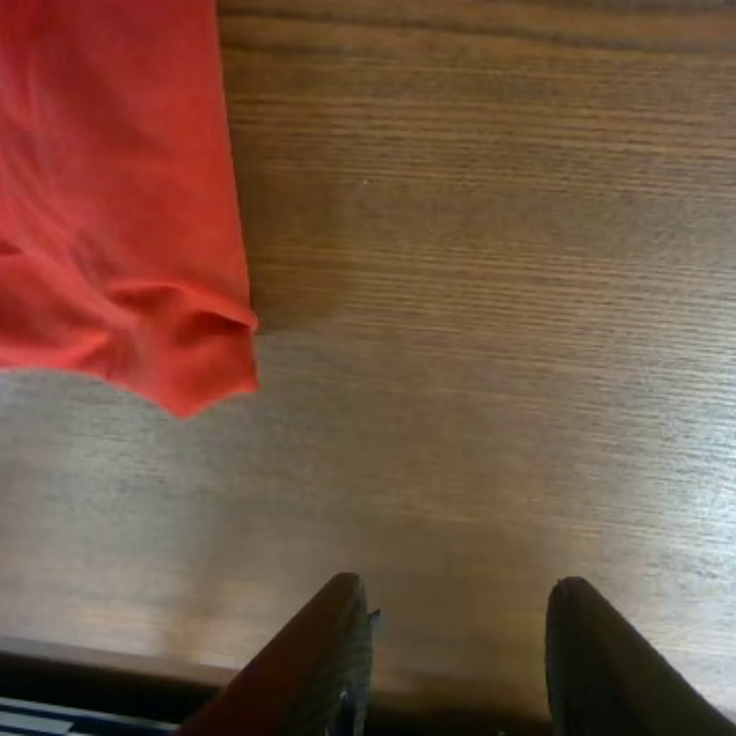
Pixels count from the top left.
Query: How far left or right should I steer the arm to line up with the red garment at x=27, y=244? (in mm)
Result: Left by 155 mm.
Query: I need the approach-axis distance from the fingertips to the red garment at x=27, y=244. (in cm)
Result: 16.1 cm.
